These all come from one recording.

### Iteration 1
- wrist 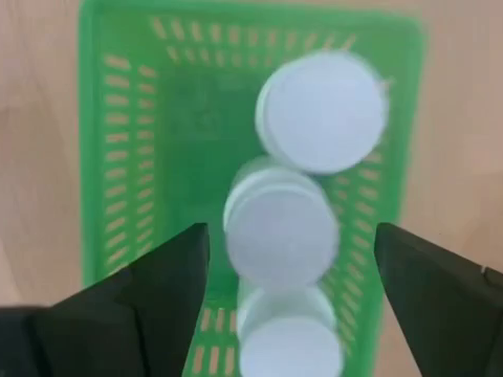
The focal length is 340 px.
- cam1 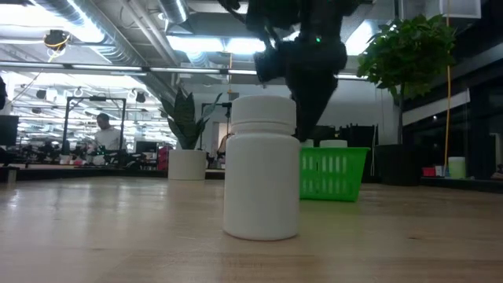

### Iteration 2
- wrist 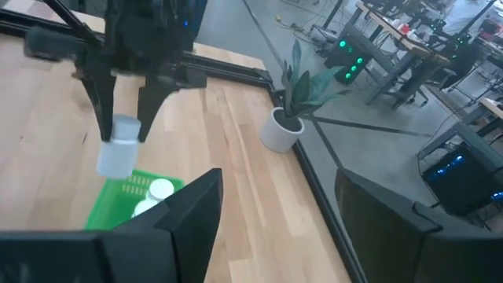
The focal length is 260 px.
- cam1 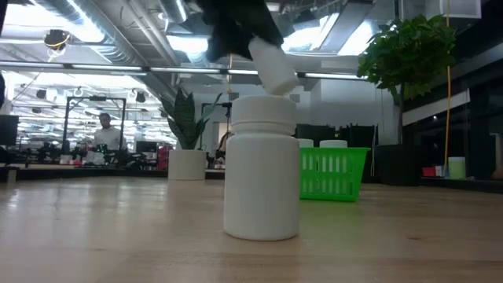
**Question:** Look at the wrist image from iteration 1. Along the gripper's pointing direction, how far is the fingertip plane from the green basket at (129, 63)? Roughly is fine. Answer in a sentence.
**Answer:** The fingertips would draw even with the green basket at (129, 63) after a forward move of 7 centimetres.

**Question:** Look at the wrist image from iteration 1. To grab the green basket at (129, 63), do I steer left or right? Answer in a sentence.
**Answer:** In the photo, the green basket at (129, 63) is found to the left of the gripper.

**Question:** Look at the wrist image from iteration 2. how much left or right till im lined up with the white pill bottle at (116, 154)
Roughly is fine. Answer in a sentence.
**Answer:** For the fingers to line up with the white pill bottle at (116, 154), the hand should shift 16 centimetres to the left.

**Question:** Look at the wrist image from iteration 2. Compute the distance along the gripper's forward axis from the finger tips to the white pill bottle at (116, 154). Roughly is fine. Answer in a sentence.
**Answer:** Ignoring sideways offset, the white pill bottle at (116, 154) is ahead of the fingertips along the approach axis by 17 centimetres.

